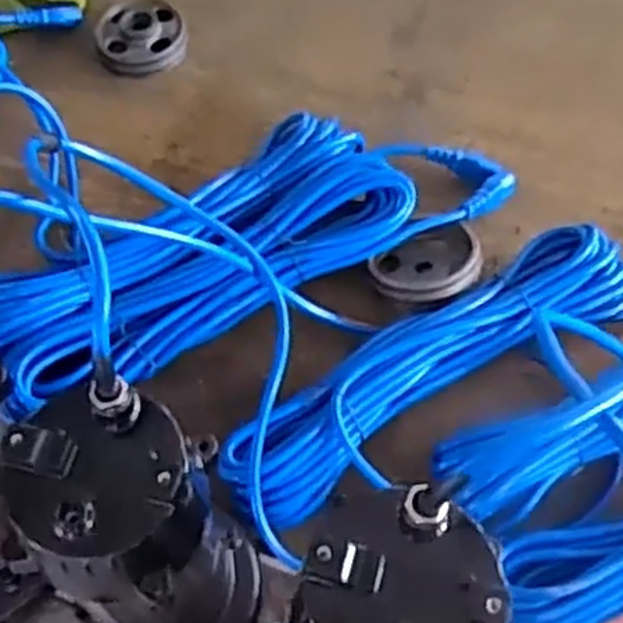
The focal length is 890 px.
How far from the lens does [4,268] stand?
747mm

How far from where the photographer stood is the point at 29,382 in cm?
64.4

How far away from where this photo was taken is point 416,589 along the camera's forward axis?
0.377m

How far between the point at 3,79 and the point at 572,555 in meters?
0.630

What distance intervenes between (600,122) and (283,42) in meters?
0.321

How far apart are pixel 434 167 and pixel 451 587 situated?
18.61 inches

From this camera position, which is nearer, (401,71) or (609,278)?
(609,278)

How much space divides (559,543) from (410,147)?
354 millimetres

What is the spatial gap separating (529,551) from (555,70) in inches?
19.36

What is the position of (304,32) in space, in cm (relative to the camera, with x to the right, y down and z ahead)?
(-0.7, -28.7, 90.4)

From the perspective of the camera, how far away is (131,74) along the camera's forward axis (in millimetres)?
866

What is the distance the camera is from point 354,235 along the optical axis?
2.342 feet

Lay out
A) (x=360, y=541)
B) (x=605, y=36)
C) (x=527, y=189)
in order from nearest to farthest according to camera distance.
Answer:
(x=360, y=541), (x=527, y=189), (x=605, y=36)

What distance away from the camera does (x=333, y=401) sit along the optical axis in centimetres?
62.0

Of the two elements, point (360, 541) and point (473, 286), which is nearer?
point (360, 541)

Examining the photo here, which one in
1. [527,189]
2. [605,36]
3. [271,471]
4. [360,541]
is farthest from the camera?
[605,36]

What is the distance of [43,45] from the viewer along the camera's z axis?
88.0 centimetres

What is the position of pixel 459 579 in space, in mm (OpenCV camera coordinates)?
(62, 112, 377)

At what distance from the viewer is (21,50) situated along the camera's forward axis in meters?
0.870

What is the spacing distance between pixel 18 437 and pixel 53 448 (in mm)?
17

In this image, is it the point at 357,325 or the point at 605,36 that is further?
the point at 605,36

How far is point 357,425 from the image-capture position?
628 millimetres

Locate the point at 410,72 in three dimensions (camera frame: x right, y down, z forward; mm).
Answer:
(98, -238, 880)
